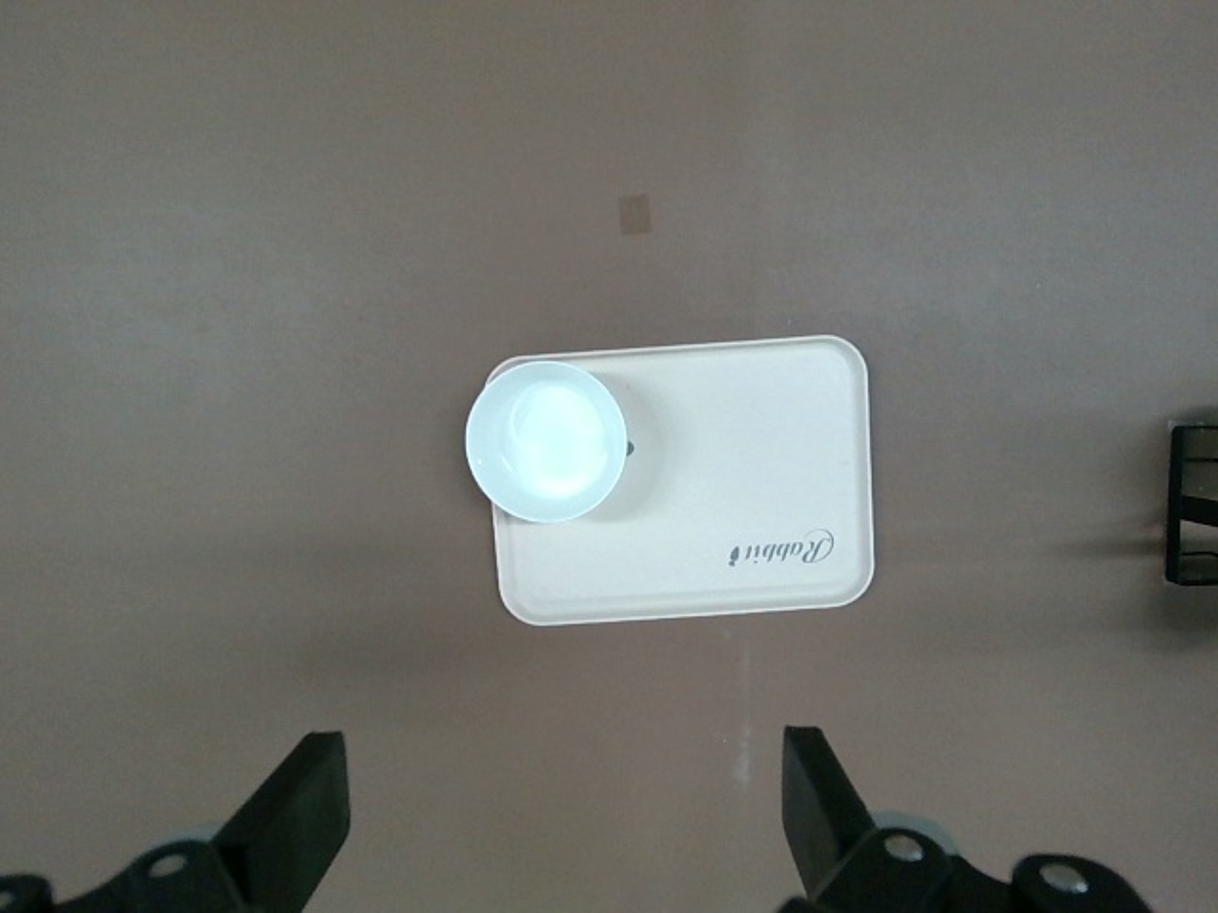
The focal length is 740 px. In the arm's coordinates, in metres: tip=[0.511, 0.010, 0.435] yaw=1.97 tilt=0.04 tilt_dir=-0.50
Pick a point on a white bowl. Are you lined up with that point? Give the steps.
White bowl: at (547, 442)
Going straight down, the gripper lands at: (619, 480)
Offset right in the image ≈ -0.055 m
Offset up in the image ≈ 0.034 m
Image right, in the arm's axes = (cos(yaw), sin(yaw)) = (cos(1.97), sin(1.97)) = (-0.389, 0.921)
Image up, in the arm's axes = (-sin(yaw), cos(yaw)) = (-0.921, -0.389)
Move = offset right × image right + offset up × image up = -0.055 × (-0.389, 0.921) + 0.034 × (-0.921, -0.389) = (-0.010, -0.064) m
Goal = tip + move = (0.511, 0.010) + (-0.010, -0.064) = (0.501, -0.054) m
Length of the move = √((-0.010)² + (-0.064)²) = 0.065 m
Lined up (within 0.02 m)? 0.065 ≥ 0.02, so no
